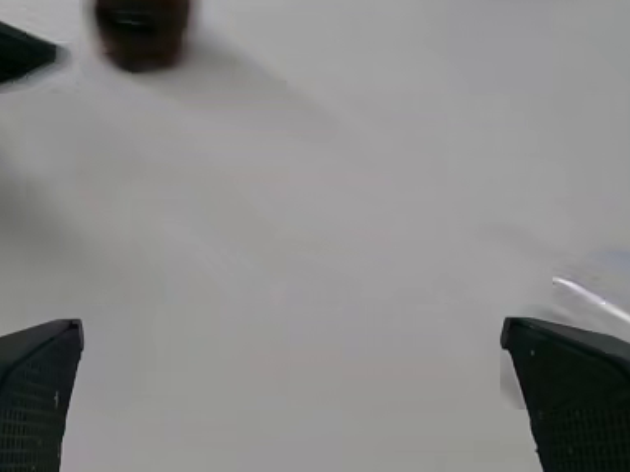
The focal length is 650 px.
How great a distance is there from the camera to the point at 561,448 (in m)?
0.089

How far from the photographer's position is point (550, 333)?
0.314 feet

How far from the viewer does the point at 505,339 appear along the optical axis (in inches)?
4.23

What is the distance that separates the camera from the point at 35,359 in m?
0.077

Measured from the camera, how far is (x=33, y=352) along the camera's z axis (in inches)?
3.03

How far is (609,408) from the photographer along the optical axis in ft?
0.261

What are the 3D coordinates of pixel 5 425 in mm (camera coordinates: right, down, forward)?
(-34, 21, 66)

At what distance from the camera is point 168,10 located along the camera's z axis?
1.209ft

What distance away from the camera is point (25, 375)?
7.3 centimetres

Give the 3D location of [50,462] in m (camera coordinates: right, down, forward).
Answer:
(-0.035, 0.030, 0.081)

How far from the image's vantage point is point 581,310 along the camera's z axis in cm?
31.7

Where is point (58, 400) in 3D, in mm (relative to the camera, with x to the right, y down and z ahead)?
(-36, 23, 86)
